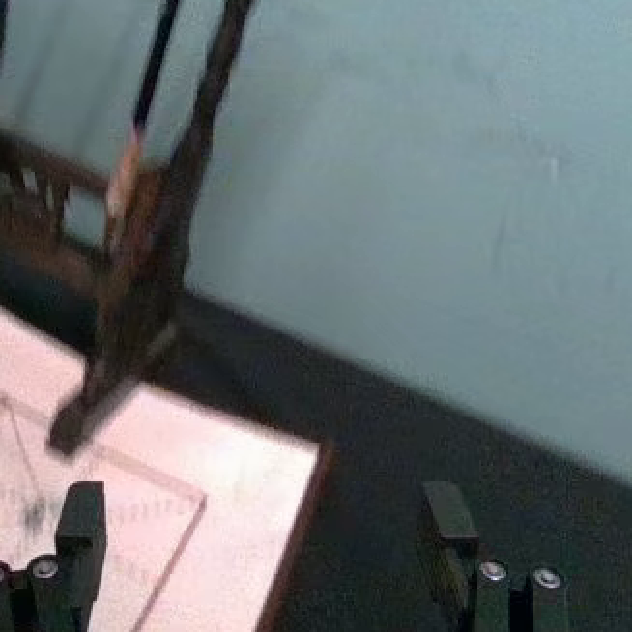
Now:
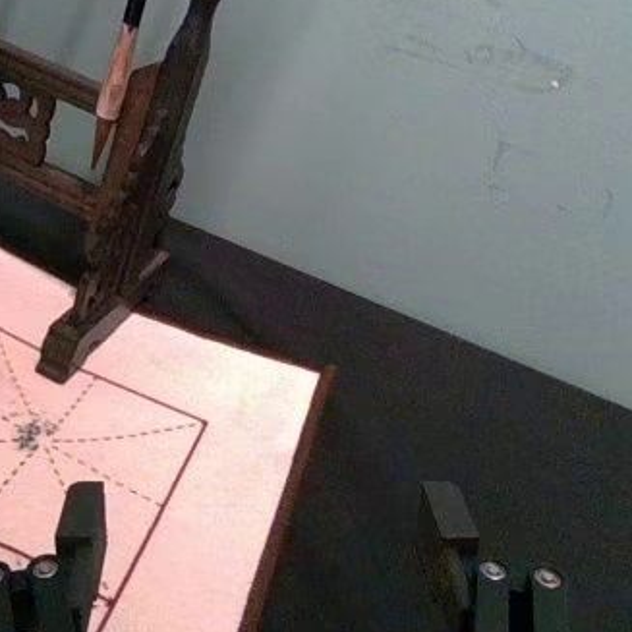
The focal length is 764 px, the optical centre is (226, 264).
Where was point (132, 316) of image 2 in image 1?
[138, 389]
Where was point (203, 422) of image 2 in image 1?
[203, 498]
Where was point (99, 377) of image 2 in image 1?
[105, 451]
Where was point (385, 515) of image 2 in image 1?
[378, 596]
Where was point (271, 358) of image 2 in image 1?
[272, 433]
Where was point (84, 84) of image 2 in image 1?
[95, 174]
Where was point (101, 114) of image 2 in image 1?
[111, 203]
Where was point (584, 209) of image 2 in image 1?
[586, 288]
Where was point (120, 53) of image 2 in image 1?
[128, 152]
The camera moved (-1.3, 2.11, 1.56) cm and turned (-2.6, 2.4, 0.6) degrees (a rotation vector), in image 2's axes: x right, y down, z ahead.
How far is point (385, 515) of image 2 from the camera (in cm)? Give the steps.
Same point in image 1: (378, 596)
Lens distortion: small
With the camera's turn undone = (378, 596) rotated by (2.6, -2.4, -0.6) degrees = (346, 552)
Parallax in x = 346 - 385 = -39 px
Pixels from centre = 346 - 226 = 120 px
Depth = (focal length × move right - pixels from centre × move ahead) / parallax = (764 × (-1.3) - 120 × 1.56) / (-39) = (-993.2 - 187.2) / (-39) = -1180.4 / (-39) = 30.3 cm
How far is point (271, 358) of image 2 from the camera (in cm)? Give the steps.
Same point in image 1: (272, 433)
Lens distortion: small
With the camera's turn undone = (272, 433) rotated by (2.6, -2.4, -0.6) degrees = (241, 396)
Parallax in y = 396 - 358 = 38 px
Pixels from centre = 396 - 264 = 132 px
Depth = (focal length × move down - pixels from centre × move ahead) / parallax = (764 × 2.11 - 132 × 1.56) / 38 = (1612.04 - 205.92) / 38 = 1406.12 / 38 = 37.0 cm
